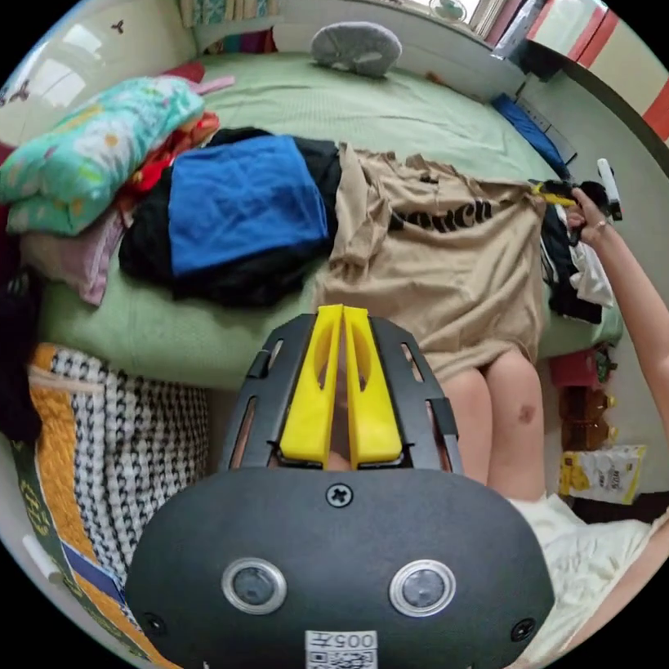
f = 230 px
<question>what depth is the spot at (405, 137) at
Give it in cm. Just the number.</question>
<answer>47.2</answer>
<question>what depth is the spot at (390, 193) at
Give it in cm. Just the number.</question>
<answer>38.0</answer>
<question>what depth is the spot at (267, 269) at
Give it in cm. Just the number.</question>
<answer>29.4</answer>
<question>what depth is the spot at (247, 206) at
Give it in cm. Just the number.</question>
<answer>29.6</answer>
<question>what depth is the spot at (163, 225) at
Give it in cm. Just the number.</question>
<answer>26.6</answer>
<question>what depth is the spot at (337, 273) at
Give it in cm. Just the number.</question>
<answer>33.4</answer>
